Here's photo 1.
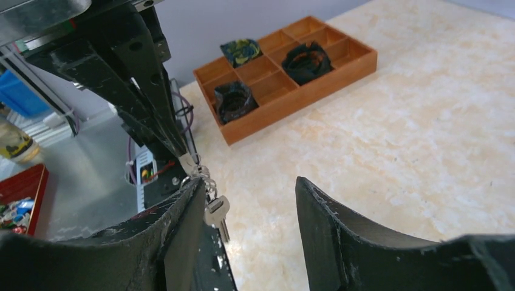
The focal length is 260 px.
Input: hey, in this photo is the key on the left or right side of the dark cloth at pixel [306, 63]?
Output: left
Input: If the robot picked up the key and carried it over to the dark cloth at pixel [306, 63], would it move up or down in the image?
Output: up
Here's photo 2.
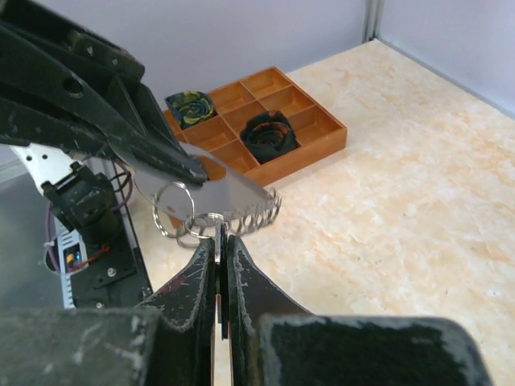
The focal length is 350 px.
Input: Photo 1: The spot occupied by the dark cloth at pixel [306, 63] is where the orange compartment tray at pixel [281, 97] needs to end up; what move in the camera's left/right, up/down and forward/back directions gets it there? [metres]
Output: right: 0.055 m, up: 0.078 m, forward: 0.042 m
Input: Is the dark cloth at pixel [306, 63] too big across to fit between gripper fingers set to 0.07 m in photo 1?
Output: yes
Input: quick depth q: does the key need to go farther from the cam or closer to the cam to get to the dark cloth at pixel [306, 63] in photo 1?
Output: farther
